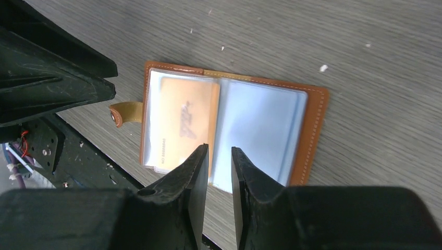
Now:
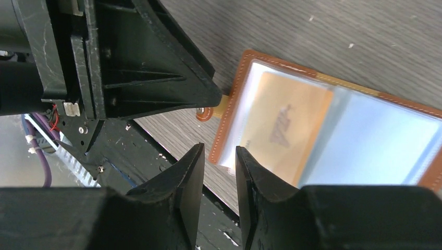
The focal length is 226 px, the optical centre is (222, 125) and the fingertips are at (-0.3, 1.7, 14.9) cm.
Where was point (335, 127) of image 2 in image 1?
[224, 113]
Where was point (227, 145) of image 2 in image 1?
[147, 146]
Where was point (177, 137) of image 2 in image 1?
[118, 147]
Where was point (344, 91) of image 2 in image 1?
[226, 81]
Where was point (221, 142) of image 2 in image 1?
[142, 144]
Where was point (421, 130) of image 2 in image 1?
[284, 104]
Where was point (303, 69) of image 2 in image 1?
[192, 69]
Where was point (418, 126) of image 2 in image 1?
[281, 101]
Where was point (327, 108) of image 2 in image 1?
[217, 98]
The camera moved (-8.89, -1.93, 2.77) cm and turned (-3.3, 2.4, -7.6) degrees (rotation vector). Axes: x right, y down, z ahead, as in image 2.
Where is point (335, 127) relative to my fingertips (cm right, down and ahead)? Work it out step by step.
Same point in image 1: (224, 113)
Lens distortion: small
With the camera's turn undone = (224, 113) rotated by (3.3, -2.4, 7.6) degrees = (217, 100)
Parallax in x = 217 - 335 = -118 px
Pixels from centre = 217 - 222 = -5 px
Depth = (focal length * move right - pixels from centre * move ahead) / parallax = (226 * (-8.89) - (-5) * 2.77) / (-118) = (-2009.14 - (-13.85)) / (-118) = -1995.29 / (-118) = 16.9 cm
Right of the camera = (x - centre x) * depth / focal length = (335 - 222) * 16.9 / 226 = 8.4 cm
Down from the camera = (y - centre y) * depth / focal length = (127 - 125) * 16.9 / 226 = 0.1 cm
Offset = (right, down, depth) - fingertips = (8.4, 0.1, 16.9) - (-0.3, 1.7, 14.9) = (8.7, -1.6, 2.0) cm
Is that point where the fingertips would close? no
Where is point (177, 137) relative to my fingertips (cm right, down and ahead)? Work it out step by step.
Same point in image 1: (118, 147)
Lens distortion: small
With the camera's turn undone = (118, 147) rotated by (3.3, -2.4, 7.6) degrees = (105, 119)
Parallax in x = 105 - 177 = -72 px
Pixels from centre = 105 - 222 = -117 px
Depth = (focal length * move right - pixels from centre * move ahead) / parallax = (226 * (-8.89) - (-117) * 2.77) / (-72) = (-2009.14 - (-324.09)) / (-72) = -1685.05 / (-72) = 23.4 cm
Right of the camera = (x - centre x) * depth / focal length = (177 - 222) * 23.4 / 226 = -4.7 cm
Down from the camera = (y - centre y) * depth / focal length = (137 - 125) * 23.4 / 226 = 1.2 cm
Offset = (right, down, depth) - fingertips = (-4.7, 1.2, 23.4) - (-0.3, 1.7, 14.9) = (-4.4, -0.5, 8.5) cm
Is that point where the fingertips would close? no
